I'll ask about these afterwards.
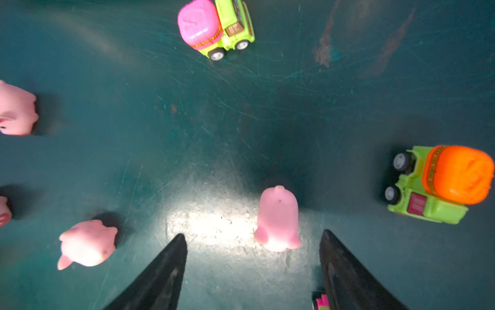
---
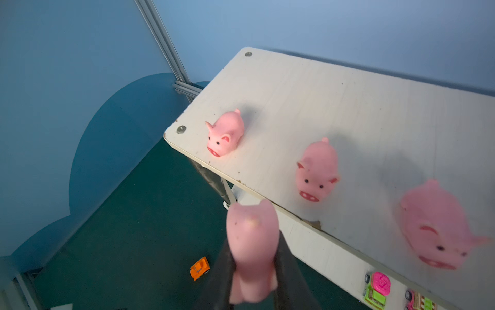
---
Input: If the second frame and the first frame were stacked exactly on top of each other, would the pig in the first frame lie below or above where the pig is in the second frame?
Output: Below
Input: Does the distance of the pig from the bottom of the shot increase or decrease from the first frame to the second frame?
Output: Increase
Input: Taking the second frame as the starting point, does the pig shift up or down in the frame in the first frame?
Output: Down
